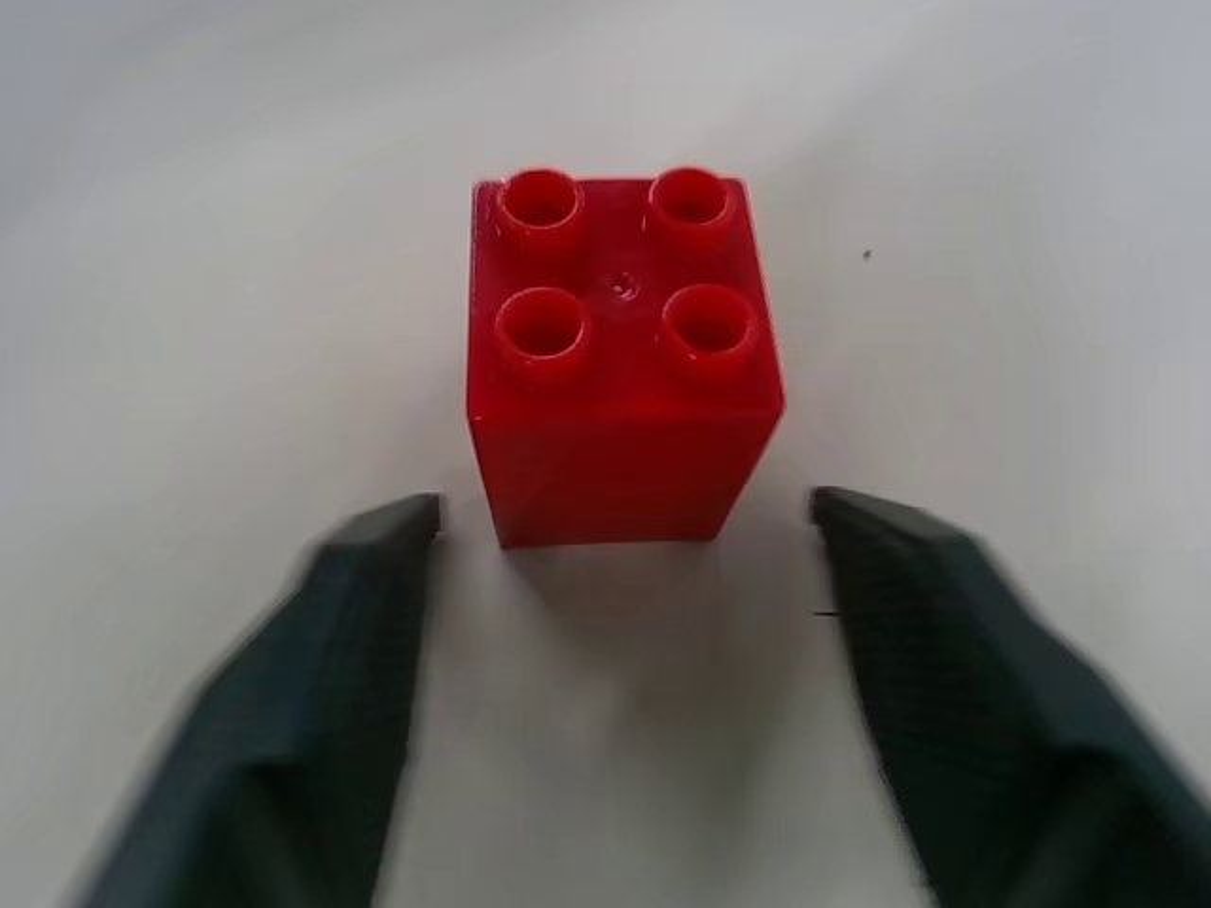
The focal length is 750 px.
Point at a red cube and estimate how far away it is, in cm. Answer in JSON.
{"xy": [625, 379], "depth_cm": 8.3}
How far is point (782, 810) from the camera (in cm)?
9.1
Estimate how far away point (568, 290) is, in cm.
8.8
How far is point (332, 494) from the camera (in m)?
0.113
